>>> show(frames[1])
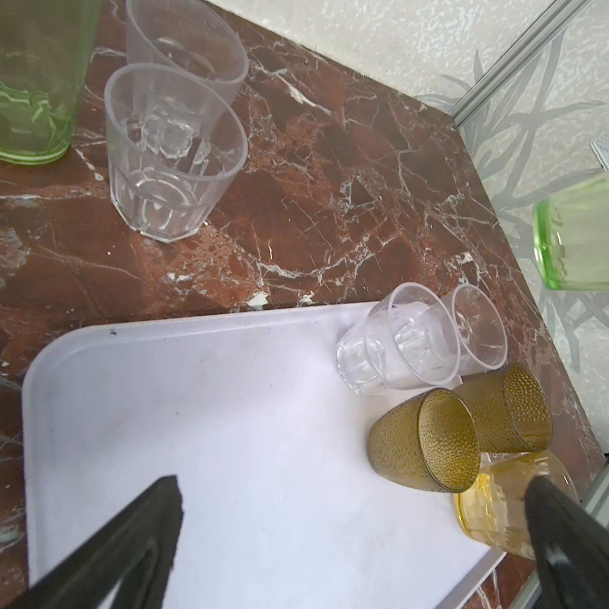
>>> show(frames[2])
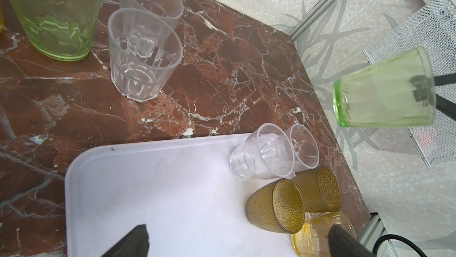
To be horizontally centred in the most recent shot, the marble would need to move right.
